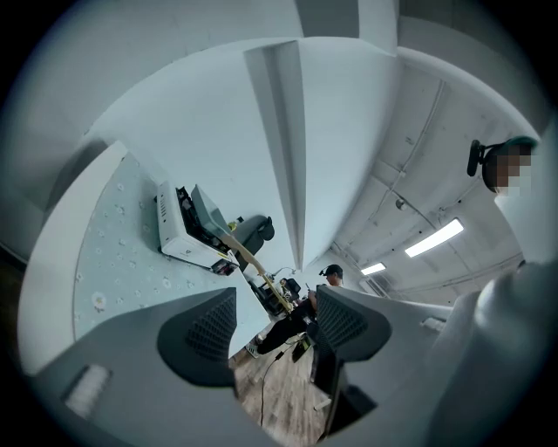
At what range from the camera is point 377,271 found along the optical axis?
9.274ft

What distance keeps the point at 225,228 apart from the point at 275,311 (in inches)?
77.65

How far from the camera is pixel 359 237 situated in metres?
3.33

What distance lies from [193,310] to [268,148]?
32.43 inches

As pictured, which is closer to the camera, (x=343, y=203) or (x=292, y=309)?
(x=292, y=309)

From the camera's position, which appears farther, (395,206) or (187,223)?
(395,206)

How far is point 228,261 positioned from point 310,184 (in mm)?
807

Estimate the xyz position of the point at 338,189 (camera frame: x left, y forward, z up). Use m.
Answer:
(-0.698, 1.403, 0.394)

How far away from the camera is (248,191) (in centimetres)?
85.1

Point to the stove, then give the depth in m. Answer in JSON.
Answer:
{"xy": [177, 233], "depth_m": 0.239}

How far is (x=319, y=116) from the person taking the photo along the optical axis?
564 mm

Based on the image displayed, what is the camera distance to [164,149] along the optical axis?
39.6 centimetres

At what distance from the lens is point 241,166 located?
2.263 feet

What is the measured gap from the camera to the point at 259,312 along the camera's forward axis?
53.2cm

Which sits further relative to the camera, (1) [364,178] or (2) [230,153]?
(1) [364,178]

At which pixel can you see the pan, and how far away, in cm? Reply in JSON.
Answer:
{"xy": [205, 209], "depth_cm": 34.0}

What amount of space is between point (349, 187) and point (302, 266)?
2492 mm

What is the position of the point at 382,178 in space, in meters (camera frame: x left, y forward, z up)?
(-1.676, 1.726, 0.720)

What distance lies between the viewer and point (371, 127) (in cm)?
96.1
